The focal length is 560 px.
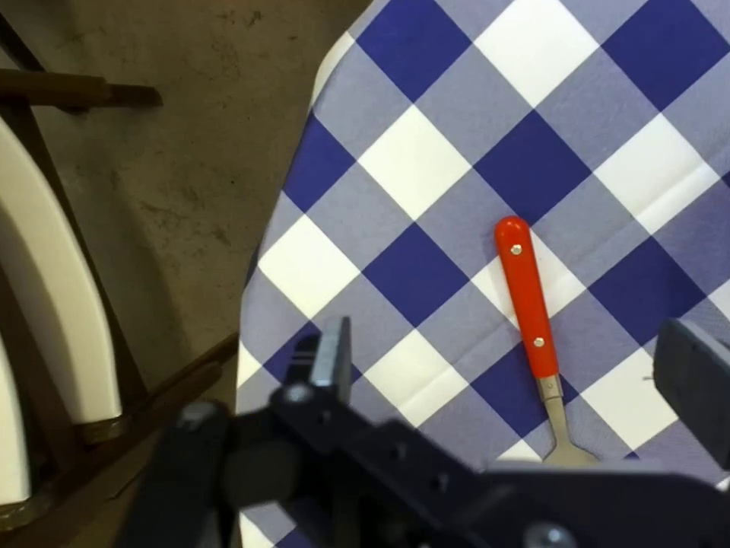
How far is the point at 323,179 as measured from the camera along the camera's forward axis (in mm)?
295

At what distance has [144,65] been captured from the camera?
1034mm

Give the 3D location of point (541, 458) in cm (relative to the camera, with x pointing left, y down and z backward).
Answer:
(-9.8, 10.2, -30.5)

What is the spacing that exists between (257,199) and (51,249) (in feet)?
1.397

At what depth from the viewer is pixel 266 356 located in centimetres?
32.3

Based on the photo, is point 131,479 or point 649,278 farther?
point 131,479

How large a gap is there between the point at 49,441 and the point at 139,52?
69.3 cm

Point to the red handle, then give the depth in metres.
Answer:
[529,297], 0.278 metres

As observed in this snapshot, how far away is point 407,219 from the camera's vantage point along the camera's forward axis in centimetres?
29.1

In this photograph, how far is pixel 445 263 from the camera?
0.292 m

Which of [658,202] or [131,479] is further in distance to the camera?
[131,479]

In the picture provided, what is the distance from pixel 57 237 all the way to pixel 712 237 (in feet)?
2.279

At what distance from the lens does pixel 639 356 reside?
0.283 meters

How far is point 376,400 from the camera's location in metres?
0.316

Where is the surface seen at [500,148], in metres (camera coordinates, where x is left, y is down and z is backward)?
(-0.068, -0.062, -0.275)

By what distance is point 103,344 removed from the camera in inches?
28.40

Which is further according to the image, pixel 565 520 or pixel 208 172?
pixel 208 172

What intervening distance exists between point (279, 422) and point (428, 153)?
19.8 centimetres
